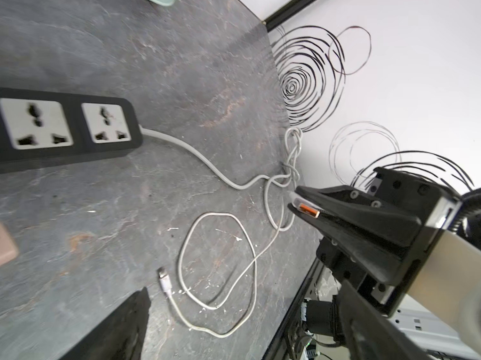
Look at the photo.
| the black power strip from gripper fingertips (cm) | 18 |
